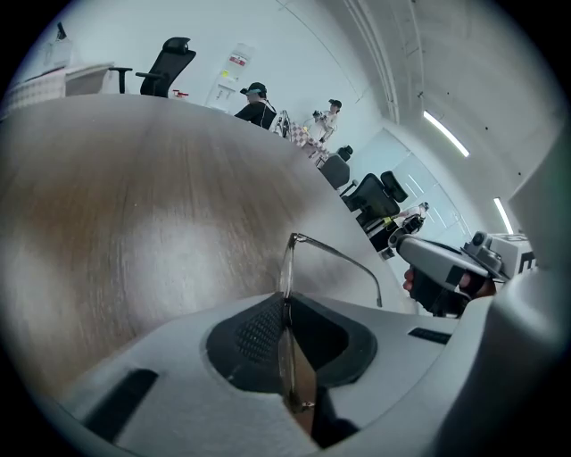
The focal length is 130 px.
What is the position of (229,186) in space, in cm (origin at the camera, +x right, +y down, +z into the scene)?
(-8.4, -6.1, 19.1)

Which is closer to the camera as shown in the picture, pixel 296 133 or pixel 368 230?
pixel 296 133

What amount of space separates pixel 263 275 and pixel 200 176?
16.0cm

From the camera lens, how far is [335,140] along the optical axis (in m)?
3.008

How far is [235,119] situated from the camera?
379 millimetres

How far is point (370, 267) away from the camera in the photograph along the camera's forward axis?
0.346 metres

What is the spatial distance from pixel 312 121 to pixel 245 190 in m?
3.012

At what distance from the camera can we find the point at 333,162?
1.688 metres

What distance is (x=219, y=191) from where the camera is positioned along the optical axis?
6.80 inches

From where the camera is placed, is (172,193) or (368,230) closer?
(172,193)

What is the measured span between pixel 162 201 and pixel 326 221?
30.8 cm

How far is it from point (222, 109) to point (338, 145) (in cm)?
301.3

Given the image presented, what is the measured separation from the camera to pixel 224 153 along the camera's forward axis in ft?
0.749

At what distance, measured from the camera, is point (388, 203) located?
1156 mm

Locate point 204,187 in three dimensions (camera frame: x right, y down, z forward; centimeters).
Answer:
(-10.7, -5.2, 16.1)

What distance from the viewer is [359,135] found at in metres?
3.106
